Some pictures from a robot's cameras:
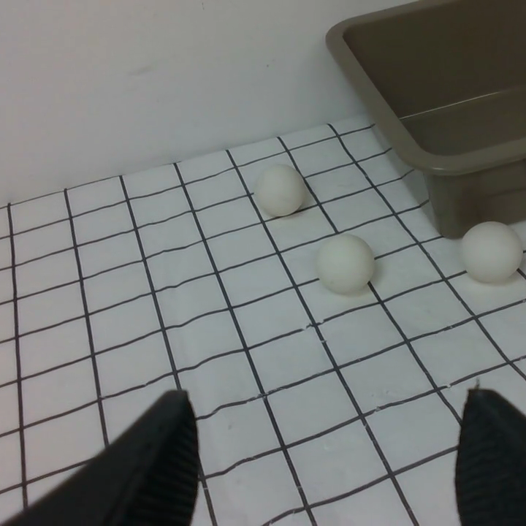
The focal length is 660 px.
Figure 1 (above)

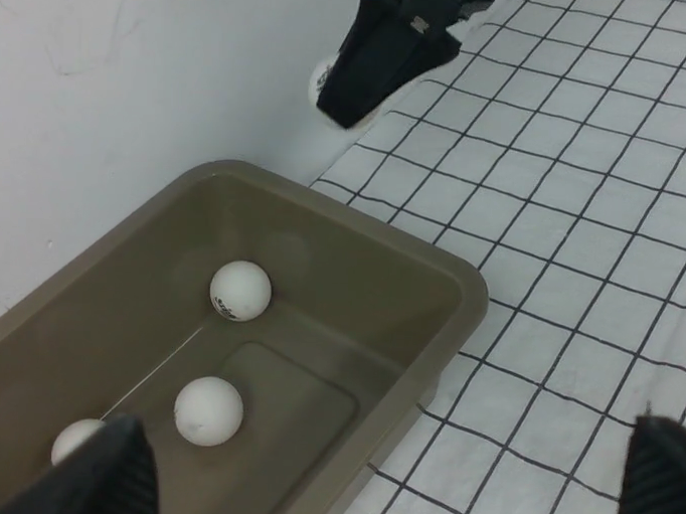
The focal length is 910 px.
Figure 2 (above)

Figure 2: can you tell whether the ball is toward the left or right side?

left

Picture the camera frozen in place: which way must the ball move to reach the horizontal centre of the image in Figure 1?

left

